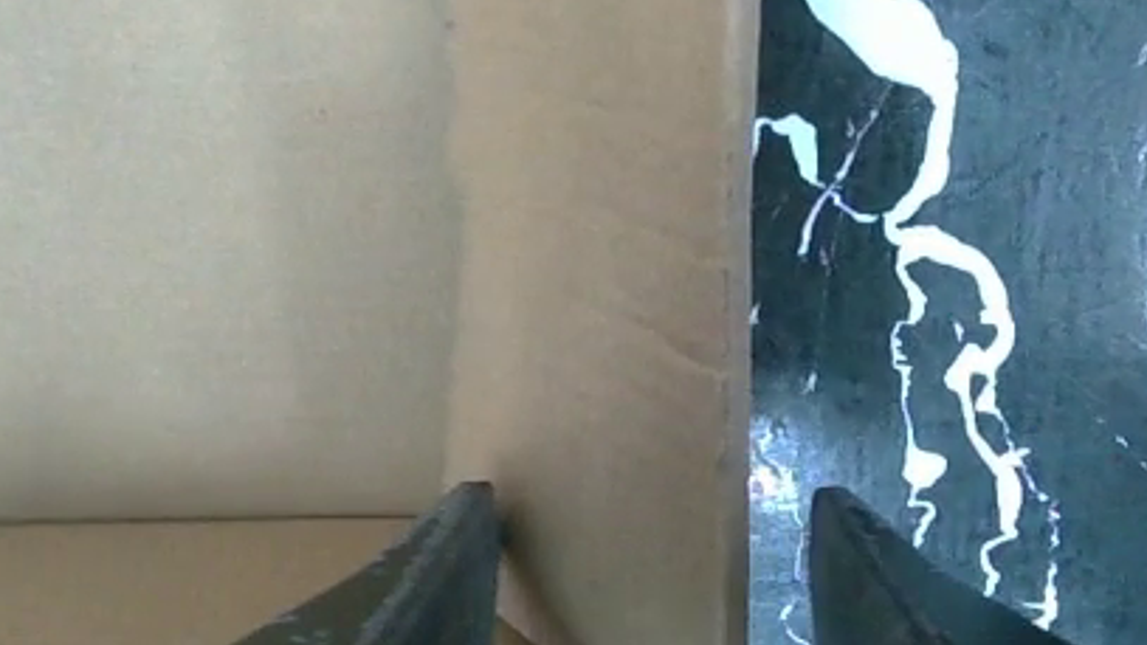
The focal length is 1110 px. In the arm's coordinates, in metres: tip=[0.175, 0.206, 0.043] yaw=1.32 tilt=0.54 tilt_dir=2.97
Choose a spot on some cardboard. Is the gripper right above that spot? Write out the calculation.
Cardboard: pixel (255, 60)
Where the gripper would land: (652, 513)
Gap right in the image ~ -0.059 m
Gap up in the image ~ 0.058 m
Image right, in the arm's axes = (cos(yaw), sin(yaw)) = (cos(1.32), sin(1.32)) = (0.248, 0.969)
Image up, in the arm's axes = (-sin(yaw), cos(yaw)) = (-0.969, 0.248)
Move = gap right * image right + gap up * image up = -0.059 * (0.248, 0.969) + 0.058 * (-0.969, 0.248) = (-0.071, -0.043) m
Target = tip + move = (0.175, 0.206) + (-0.071, -0.043) = (0.104, 0.163) m
Distance to move = sqrt((-0.071)**2 + (-0.043)**2) = 0.083 m
Lined up (within 0.02 m)? 0.083 >= 0.02, so no
